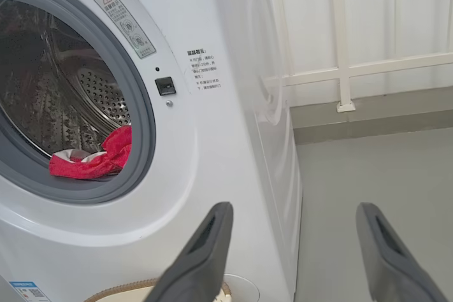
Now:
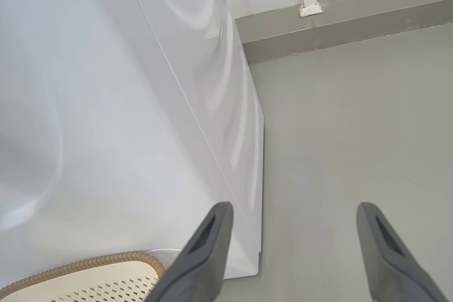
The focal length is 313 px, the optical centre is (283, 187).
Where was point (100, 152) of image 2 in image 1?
[211, 196]
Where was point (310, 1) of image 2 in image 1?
[346, 101]
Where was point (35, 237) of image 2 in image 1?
[139, 253]
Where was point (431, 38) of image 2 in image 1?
[446, 137]
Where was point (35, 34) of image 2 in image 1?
[202, 127]
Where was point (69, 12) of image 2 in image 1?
[224, 118]
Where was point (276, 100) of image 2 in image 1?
[314, 175]
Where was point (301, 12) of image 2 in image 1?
[338, 108]
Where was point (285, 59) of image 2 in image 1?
[323, 143]
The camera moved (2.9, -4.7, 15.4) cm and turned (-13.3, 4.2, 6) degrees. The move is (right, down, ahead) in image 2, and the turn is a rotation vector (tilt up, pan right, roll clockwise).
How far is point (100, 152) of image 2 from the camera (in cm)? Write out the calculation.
In image 1: (211, 196)
Lens distortion: small
Without the rotation = (211, 196) rotated by (13.3, -4.2, -6) degrees = (182, 131)
Shift in x = 182 − 100 = 82 px
Pixels from centre = 182 − 283 = -101 px
Depth = (focal length × move right − pixels from centre × move ahead) / shift = (313 × 2.9 − (-101) × 15.4) / 82 = (907.7 − (-1555.4)) / 82 = 2463.1 / 82 = 30.0 cm
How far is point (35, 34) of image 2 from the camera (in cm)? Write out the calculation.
In image 1: (202, 127)
Lens distortion: too large to triangulate
Depth ≈ 21.7 cm
